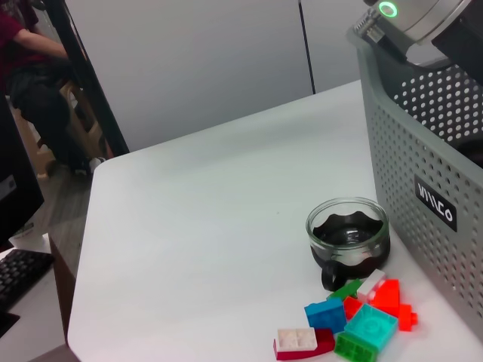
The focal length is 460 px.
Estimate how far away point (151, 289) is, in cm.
48.9
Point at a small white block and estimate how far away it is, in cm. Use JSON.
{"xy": [366, 292], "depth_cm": 40.2}
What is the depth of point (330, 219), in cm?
46.2
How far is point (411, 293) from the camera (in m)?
0.402
